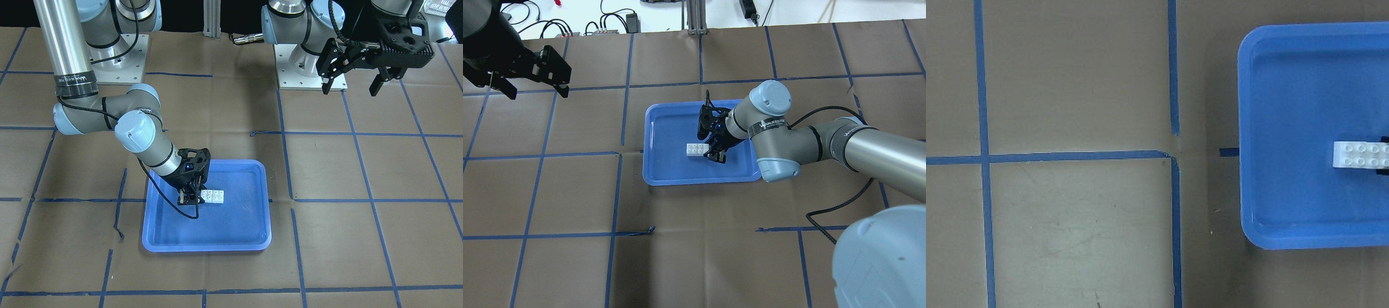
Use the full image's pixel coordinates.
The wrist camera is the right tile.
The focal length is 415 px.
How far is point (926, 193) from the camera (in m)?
0.53
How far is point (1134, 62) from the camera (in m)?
0.52
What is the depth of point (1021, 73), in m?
0.52
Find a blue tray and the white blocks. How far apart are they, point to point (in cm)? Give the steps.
Blue tray: at (1254, 139), depth: about 52.4 cm
White blocks: at (1363, 154), depth: about 50.5 cm
Gap in the image plane: about 13.0 cm
Depth gap = 52.4 - 50.5 = 1.9 cm
Straight-line distance = sqrt(gap in the image plane^2 + depth gap^2) = sqrt(13.0^2 + 1.9^2) = 13.1 cm
